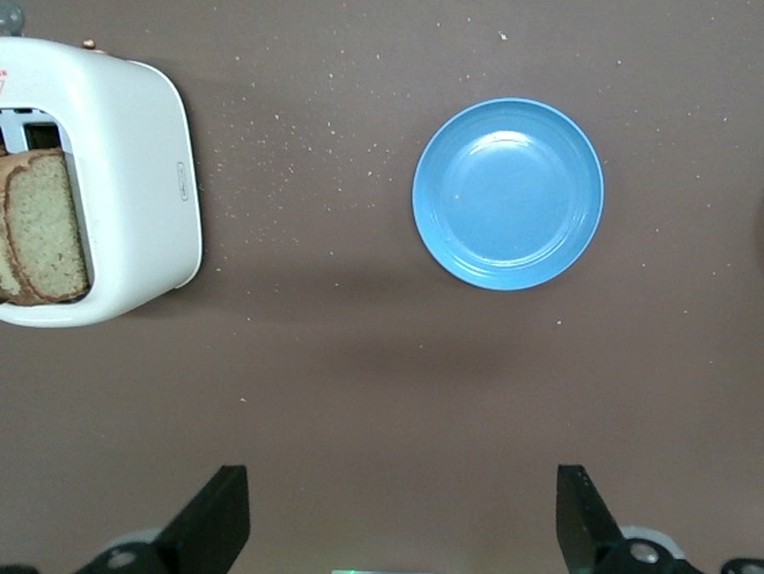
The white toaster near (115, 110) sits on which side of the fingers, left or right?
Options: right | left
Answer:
left
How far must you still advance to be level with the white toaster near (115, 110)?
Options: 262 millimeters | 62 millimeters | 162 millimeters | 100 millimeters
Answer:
262 millimeters
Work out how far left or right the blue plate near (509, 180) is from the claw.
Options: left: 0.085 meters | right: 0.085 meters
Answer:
right: 0.085 meters
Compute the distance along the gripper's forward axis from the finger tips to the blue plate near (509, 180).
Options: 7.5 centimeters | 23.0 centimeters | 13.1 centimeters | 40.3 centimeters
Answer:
40.3 centimeters
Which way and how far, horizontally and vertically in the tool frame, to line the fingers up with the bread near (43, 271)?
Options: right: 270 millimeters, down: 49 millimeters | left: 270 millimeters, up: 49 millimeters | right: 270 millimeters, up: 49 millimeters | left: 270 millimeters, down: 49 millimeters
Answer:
left: 270 millimeters, up: 49 millimeters
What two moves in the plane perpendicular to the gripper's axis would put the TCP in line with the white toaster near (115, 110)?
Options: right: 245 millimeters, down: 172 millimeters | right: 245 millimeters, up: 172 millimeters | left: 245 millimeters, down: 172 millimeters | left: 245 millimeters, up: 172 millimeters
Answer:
left: 245 millimeters, up: 172 millimeters
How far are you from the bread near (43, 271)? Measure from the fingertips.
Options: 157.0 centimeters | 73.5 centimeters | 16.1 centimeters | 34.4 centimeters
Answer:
34.4 centimeters
